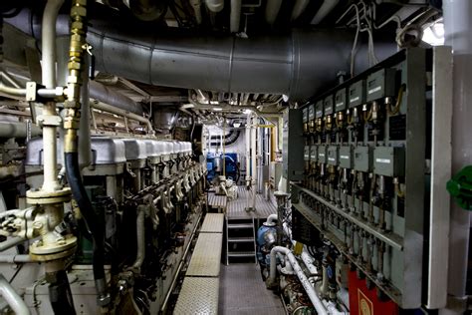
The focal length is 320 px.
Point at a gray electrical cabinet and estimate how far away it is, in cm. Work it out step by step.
Position in the image: (293, 146)
Opposite edges: (293, 110), (293, 180)
Apparent span = 180 - 110 = 70 px
Actual span ≈ 63.7 cm
Depth = focal length · actual span / apparent span = 320 · 63.7 / 70 = 291.2 cm
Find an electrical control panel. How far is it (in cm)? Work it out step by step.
Position in the image: (371, 174)
Opposite edges: (371, 69), (381, 298)
Apparent span = √((381 - 371)² + (298 - 69)²) = 229 px
Actual span ≈ 121.4 cm
Depth = focal length · actual span / apparent span = 320 · 121.4 / 229 = 169.6 cm
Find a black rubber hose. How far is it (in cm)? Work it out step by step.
Position in the image: (89, 219)
Opposite edges: (70, 153), (106, 295)
Apparent span = √((106 - 70)² + (295 - 153)²) = 146 px
Actual span ≈ 69.1 cm
Depth = focal length · actual span / apparent span = 320 · 69.1 / 146 = 151.5 cm
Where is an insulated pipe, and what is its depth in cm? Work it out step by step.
Position in the image: (220, 57)
Opposite edges: (8, 21), (390, 54)
Apparent span = √((390 - 8)² + (54 - 21)²) = 383 px
Actual span ≈ 255.6 cm
Depth = focal length · actual span / apparent span = 320 · 255.6 / 383 = 213.6 cm
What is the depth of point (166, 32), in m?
2.108
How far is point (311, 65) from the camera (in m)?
2.122
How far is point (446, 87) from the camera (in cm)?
137.6
